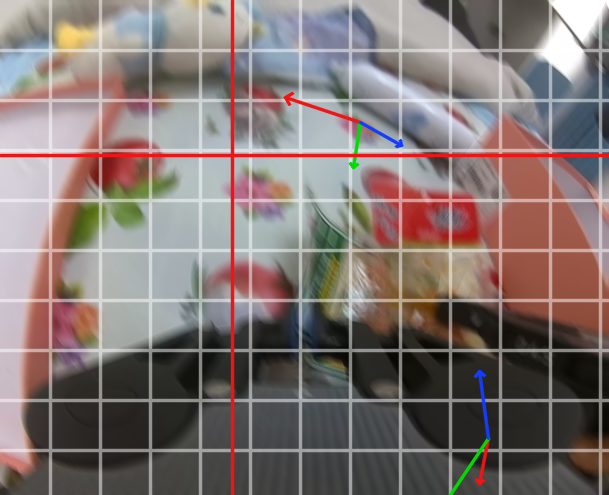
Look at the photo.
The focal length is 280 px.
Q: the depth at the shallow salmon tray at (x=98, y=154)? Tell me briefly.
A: About 20.0 cm.
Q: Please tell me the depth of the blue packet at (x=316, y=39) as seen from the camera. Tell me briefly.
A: Depth: 33.7 cm.
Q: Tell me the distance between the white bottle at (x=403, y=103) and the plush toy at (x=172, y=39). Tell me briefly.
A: Around 30.0 cm, point to point.
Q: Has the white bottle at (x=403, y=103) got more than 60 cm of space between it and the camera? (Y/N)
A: N
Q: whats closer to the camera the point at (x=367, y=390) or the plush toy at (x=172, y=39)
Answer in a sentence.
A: Pretty sure it's the point at (x=367, y=390).
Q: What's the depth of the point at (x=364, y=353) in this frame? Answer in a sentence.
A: The point at (x=364, y=353) sits about 7.8 cm away.
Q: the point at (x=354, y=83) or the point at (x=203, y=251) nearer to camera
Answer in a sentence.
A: The closer one is the point at (x=203, y=251).
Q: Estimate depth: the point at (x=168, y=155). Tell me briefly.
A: Depth: 22.7 cm.
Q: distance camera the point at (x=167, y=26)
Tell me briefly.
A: Approximately 22.2 cm.
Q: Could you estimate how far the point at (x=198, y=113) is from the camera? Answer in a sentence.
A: It's 27.2 cm away.
